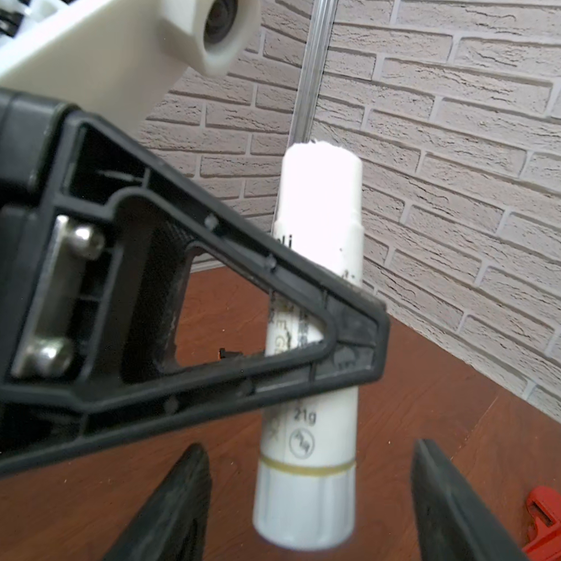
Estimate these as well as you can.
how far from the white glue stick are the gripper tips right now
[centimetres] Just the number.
1.0
